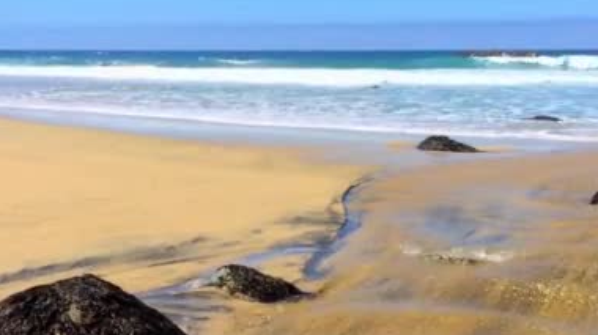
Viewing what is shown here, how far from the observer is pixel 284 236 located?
754cm

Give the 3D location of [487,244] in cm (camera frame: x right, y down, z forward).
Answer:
(134, 55, 680)

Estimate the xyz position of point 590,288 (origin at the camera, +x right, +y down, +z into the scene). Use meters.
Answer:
(1.73, 0.72, 5.63)

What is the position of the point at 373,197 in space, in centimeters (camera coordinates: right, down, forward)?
(72, 29, 929)

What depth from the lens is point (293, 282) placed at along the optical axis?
6032mm

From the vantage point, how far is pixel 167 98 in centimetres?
2788

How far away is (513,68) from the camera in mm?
54293

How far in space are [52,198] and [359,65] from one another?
2026 inches

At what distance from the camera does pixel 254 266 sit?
256 inches

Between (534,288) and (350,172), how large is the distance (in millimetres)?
5528

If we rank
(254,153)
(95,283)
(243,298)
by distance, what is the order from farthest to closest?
(254,153), (243,298), (95,283)

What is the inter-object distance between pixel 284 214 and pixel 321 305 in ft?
10.1

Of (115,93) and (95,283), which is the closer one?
(95,283)

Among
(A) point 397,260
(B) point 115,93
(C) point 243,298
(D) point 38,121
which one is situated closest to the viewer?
(C) point 243,298

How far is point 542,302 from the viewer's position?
17.7 ft

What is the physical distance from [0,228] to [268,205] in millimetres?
2384

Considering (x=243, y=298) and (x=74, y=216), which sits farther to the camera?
(x=74, y=216)

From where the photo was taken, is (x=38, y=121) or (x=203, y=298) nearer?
(x=203, y=298)

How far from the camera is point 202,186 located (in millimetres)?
9879

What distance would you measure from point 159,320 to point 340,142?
34.7 feet

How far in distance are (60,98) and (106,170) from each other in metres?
17.9

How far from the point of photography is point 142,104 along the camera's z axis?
24.9 metres

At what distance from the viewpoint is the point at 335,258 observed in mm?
6686
